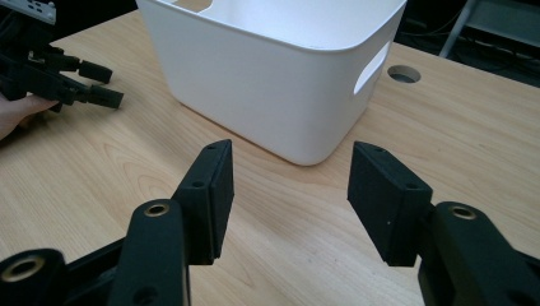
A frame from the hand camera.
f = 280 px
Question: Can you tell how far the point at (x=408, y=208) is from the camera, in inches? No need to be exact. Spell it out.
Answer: three inches

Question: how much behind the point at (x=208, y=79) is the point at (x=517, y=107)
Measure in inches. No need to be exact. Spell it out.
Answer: three inches

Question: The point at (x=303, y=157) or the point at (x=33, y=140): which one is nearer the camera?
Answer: the point at (x=303, y=157)

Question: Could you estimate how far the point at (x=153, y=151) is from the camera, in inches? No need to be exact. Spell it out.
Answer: thirteen inches

